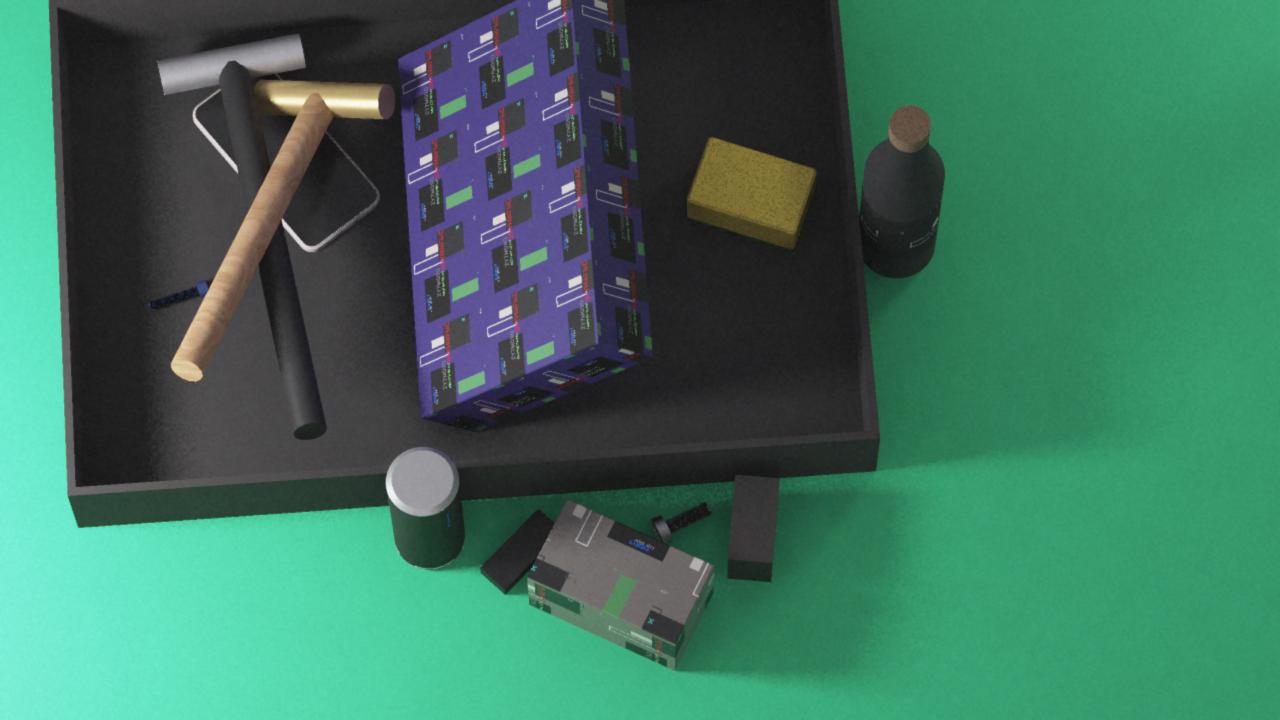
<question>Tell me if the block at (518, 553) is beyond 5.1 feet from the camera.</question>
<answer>yes</answer>
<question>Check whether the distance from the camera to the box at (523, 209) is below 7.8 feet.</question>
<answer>no</answer>
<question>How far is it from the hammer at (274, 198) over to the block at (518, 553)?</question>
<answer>1.1 feet</answer>
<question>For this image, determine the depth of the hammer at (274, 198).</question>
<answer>12.7 feet</answer>
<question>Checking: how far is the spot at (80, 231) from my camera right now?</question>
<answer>13.0 feet</answer>
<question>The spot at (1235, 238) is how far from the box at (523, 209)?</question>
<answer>1.8 feet</answer>
